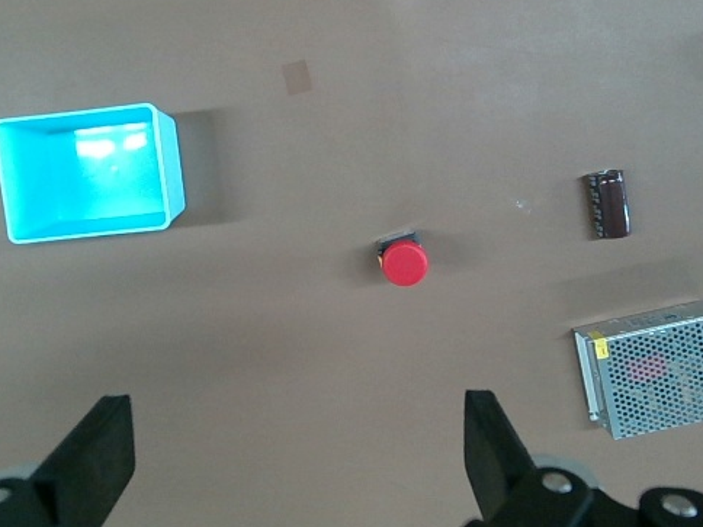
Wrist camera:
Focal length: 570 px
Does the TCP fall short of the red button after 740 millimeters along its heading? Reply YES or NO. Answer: NO.
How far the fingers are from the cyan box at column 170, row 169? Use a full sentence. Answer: The gap between the jaw tips and the cyan box is about 381 millimeters.
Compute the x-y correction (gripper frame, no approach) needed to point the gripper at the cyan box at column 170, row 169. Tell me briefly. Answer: Move the gripper 141 millimeters left and 54 millimeters up.
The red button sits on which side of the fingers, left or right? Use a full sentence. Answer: In this image, the red button sits on the gripper's right.
